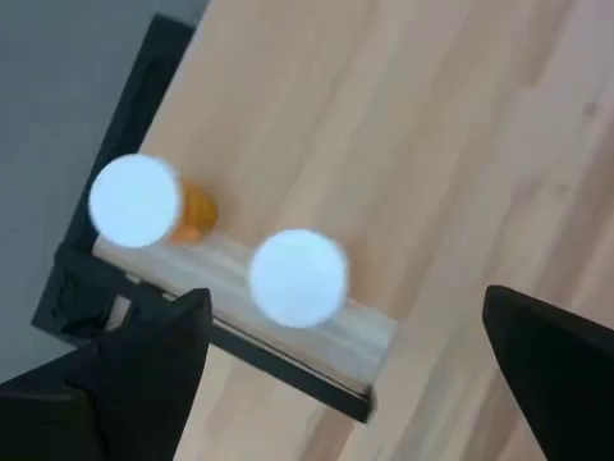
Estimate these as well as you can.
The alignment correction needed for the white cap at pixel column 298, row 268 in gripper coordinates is 1.6 centimetres left and 2.3 centimetres down.
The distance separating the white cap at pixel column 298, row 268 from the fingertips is 8.0 centimetres.
